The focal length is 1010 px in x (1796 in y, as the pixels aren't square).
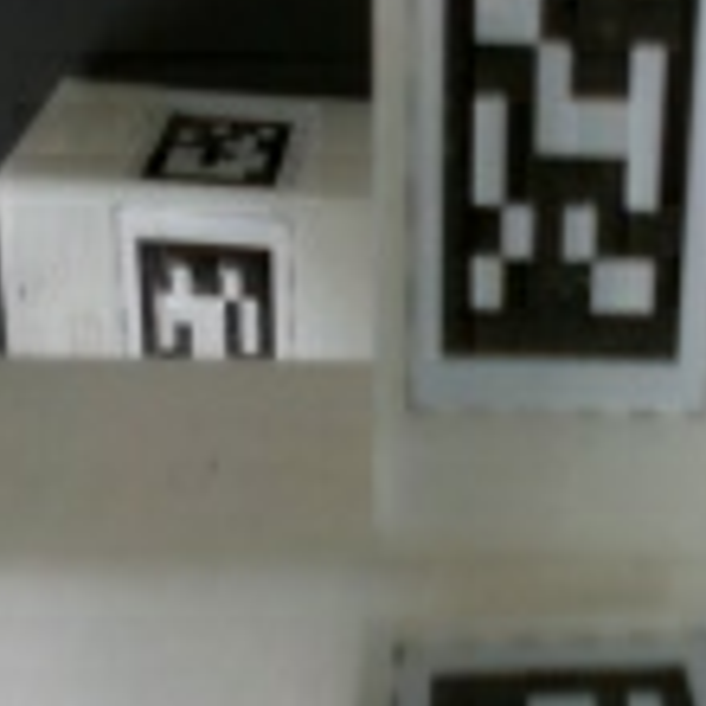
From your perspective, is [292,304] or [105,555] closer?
[105,555]

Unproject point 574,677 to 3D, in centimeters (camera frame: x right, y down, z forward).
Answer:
(1.7, 1.4, 7.5)

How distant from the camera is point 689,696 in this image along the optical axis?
7.2 centimetres

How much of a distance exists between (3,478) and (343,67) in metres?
0.095

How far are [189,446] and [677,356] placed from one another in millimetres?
48

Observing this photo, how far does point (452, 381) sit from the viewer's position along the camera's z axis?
0.282ft

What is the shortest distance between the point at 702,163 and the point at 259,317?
0.092 m

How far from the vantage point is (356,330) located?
0.524 feet

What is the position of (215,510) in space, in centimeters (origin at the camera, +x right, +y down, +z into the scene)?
(-1.2, 0.8, 9.4)

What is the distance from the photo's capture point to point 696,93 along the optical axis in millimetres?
80

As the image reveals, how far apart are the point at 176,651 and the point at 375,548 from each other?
0.059 ft

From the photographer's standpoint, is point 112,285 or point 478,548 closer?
point 478,548

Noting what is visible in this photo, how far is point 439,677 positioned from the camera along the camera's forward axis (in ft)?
0.250

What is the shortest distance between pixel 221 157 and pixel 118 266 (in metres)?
0.019

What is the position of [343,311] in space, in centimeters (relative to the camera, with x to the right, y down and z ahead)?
(-0.1, -0.4, 16.0)

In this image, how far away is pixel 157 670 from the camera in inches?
3.59

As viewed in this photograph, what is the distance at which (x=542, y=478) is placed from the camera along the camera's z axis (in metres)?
0.087

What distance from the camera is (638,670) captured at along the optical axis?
7.5 cm

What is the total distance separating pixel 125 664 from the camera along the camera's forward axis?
9.1 cm

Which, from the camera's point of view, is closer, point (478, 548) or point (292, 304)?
point (478, 548)

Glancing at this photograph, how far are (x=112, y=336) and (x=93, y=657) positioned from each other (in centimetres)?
7.5
